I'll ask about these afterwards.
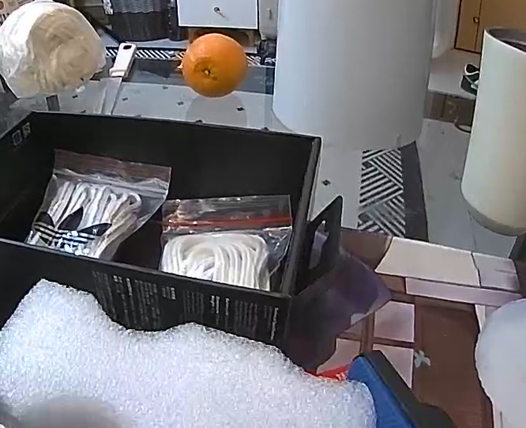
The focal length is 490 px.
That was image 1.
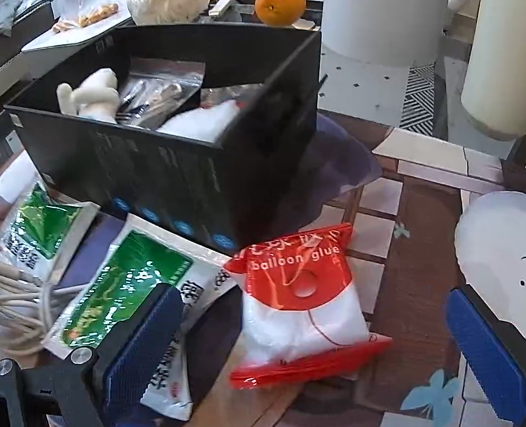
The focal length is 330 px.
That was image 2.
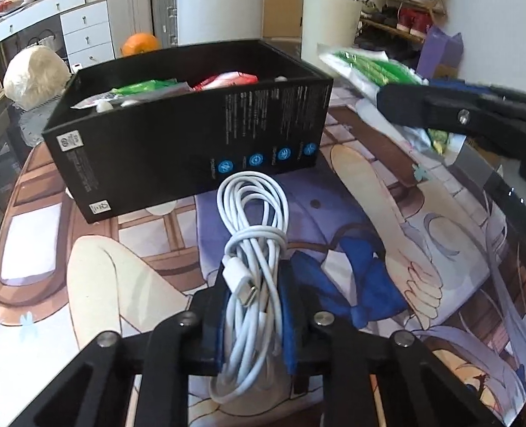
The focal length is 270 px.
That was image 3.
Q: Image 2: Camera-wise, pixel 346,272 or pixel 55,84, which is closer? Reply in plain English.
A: It looks like pixel 346,272 is nearer.
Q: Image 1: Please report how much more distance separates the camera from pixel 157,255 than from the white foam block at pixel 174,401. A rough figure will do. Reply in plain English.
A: Roughly 0.17 m.
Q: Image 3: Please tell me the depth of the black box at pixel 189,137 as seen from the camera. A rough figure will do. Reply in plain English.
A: About 0.14 m.
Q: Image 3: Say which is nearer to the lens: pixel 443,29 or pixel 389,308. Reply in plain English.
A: Pixel 389,308 is closer.
